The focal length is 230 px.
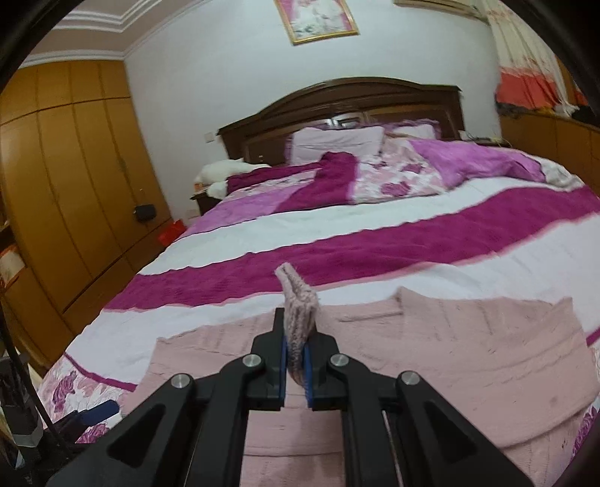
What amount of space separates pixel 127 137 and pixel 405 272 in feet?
8.464

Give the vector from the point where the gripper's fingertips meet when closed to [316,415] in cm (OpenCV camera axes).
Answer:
(2.4, 10.8, 4.2)

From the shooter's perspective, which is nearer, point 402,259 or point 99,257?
point 402,259

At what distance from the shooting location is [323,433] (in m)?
0.152

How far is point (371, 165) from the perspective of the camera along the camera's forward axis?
33.63 inches

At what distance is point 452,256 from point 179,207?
2519 mm

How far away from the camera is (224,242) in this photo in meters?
0.686

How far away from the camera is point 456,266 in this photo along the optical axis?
264mm

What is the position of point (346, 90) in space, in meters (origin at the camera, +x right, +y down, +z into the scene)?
(0.442, -1.280, 1.400)

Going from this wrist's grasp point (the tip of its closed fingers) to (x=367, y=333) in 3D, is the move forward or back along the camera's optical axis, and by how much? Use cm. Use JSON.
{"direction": "forward", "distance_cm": 11.2}

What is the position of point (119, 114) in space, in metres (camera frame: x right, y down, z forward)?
(-1.727, -1.446, 1.520)

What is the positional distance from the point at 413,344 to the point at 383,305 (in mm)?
73

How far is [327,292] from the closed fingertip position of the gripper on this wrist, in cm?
20.9

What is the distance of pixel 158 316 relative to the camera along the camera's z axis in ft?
1.307

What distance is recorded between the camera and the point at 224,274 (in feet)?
1.606

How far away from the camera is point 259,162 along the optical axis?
67.91 inches

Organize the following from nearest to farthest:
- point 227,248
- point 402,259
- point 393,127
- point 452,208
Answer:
point 402,259 → point 452,208 → point 227,248 → point 393,127

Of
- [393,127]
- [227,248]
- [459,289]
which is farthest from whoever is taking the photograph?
[393,127]

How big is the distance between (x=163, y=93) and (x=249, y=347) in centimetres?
251.6

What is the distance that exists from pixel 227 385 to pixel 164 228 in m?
2.516

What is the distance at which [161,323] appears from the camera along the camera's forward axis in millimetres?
376

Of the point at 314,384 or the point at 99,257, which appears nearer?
the point at 314,384

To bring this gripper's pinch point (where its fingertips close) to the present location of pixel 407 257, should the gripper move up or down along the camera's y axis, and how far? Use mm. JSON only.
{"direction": "up", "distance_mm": 36}

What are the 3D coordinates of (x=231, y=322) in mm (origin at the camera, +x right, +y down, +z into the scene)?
(-85, 98, 325)

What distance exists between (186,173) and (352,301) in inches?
89.32

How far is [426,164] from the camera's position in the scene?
597 mm

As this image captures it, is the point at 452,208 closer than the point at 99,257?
Yes
